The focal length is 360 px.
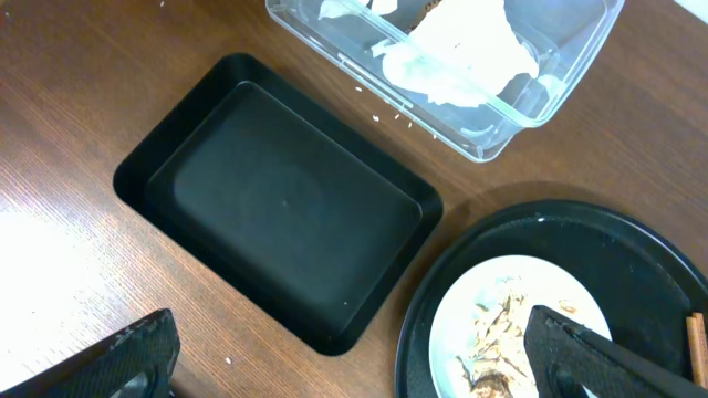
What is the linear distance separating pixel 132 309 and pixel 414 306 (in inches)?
10.66

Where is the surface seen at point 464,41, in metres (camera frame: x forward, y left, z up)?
(0.413, -0.126, 0.183)

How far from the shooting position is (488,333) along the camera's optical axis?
35.6 cm

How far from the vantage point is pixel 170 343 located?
9.3 centimetres

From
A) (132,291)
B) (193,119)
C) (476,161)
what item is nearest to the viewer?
(132,291)

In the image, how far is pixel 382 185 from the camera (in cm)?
38.8

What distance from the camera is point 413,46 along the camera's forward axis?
32.7cm

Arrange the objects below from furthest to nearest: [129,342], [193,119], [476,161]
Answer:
[476,161]
[193,119]
[129,342]

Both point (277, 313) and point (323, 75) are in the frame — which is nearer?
point (277, 313)

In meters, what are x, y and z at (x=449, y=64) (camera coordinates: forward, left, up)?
(0.326, -0.086, 0.123)

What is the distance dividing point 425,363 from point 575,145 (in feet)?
1.001

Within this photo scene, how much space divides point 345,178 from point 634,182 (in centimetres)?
34.2

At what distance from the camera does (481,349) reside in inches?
13.84

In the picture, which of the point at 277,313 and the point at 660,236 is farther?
the point at 660,236

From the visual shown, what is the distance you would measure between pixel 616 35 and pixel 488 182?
0.279 meters

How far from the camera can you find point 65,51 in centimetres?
39.2

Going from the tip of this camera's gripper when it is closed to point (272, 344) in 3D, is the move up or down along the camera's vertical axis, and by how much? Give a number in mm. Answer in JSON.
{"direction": "down", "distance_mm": 106}

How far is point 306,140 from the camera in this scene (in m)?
0.391

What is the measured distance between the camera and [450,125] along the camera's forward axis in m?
0.402

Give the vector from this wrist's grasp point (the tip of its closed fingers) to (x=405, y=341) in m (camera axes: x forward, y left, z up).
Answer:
(0.248, -0.049, -0.102)

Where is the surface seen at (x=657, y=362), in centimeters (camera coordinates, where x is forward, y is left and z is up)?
(37.5, -31.9, -17.1)

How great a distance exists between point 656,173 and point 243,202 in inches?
18.92

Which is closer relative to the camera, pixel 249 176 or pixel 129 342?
pixel 129 342

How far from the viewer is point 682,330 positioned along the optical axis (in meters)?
0.383

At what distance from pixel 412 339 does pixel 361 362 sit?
54 millimetres

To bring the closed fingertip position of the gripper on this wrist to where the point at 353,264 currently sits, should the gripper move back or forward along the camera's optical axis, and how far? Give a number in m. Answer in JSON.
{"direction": "forward", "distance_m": 0.272}

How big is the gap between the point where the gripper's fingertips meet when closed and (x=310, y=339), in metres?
0.271
